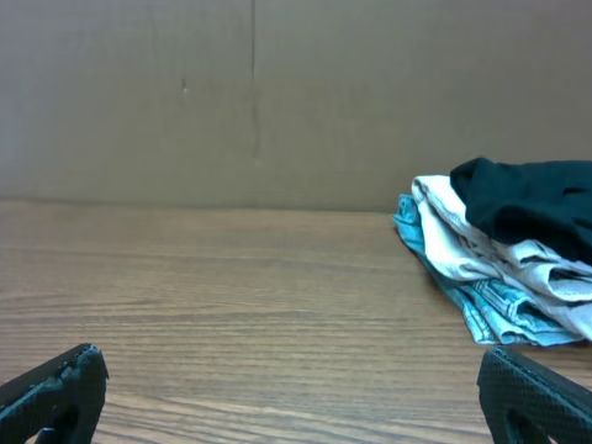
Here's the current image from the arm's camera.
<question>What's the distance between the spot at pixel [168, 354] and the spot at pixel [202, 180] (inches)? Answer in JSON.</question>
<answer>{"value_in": 13.4}</answer>
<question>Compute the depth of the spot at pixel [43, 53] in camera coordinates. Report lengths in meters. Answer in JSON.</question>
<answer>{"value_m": 0.566}</answer>
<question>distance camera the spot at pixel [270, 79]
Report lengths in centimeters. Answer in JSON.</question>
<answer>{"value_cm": 55.4}</answer>
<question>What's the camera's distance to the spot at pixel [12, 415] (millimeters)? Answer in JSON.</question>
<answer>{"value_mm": 65}</answer>
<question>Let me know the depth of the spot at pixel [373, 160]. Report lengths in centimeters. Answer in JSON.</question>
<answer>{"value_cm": 59.9}</answer>
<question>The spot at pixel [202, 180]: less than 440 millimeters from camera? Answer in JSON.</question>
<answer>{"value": false}</answer>
